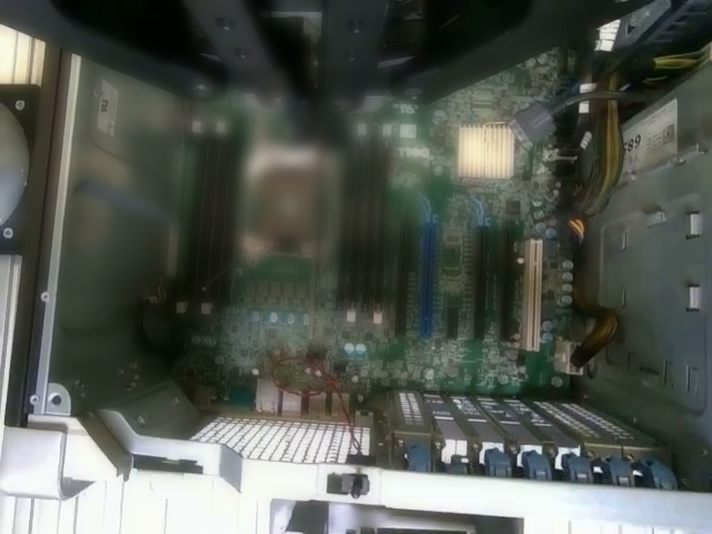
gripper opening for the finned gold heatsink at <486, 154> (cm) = 4.5
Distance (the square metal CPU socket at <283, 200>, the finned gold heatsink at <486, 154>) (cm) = 17.2
